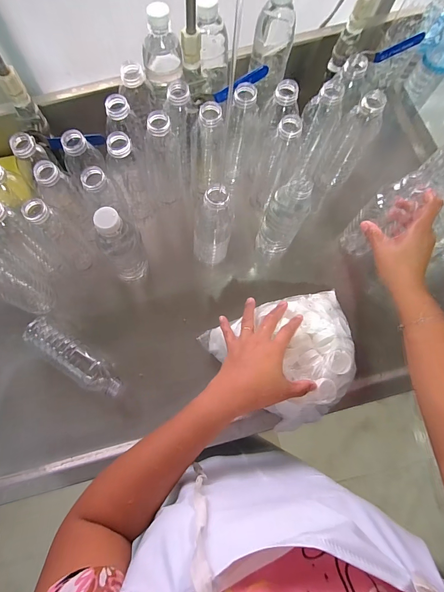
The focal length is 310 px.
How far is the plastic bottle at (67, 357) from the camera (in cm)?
51.1
